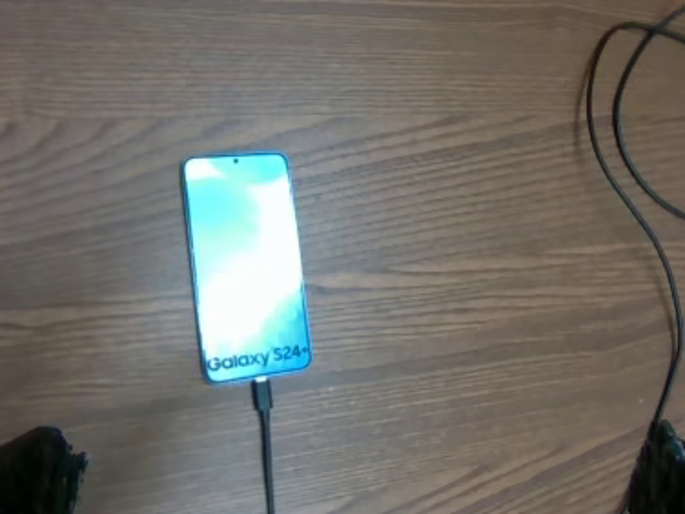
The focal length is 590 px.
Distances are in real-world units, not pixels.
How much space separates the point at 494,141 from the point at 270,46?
7.83 inches

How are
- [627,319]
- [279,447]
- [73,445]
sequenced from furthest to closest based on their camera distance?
[627,319]
[279,447]
[73,445]

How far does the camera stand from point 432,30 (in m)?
0.49

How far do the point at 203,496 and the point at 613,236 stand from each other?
1.318 feet

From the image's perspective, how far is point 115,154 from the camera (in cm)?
40.5

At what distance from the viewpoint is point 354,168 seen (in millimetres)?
456

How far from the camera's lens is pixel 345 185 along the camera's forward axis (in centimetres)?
45.3

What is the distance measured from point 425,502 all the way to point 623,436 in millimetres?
195

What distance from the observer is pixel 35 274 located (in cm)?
38.5

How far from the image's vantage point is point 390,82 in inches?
18.61

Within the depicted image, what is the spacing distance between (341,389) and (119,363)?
6.10 inches

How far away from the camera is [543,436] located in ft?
1.59

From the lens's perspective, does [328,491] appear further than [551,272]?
No

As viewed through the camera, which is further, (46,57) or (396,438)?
(396,438)

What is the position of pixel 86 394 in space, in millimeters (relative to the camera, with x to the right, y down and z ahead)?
(-165, 89, 388)

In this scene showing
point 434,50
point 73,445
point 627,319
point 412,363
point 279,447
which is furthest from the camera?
point 627,319

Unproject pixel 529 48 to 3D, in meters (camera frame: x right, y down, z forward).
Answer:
(0.166, -0.185, 0.516)

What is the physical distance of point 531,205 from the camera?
19.72 inches

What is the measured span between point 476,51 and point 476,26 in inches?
0.91

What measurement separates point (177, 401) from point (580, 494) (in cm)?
33.8

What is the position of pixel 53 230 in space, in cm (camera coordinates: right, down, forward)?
(-18.8, -1.7, 39.0)

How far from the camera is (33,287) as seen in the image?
384 mm

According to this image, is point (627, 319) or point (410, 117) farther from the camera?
point (627, 319)
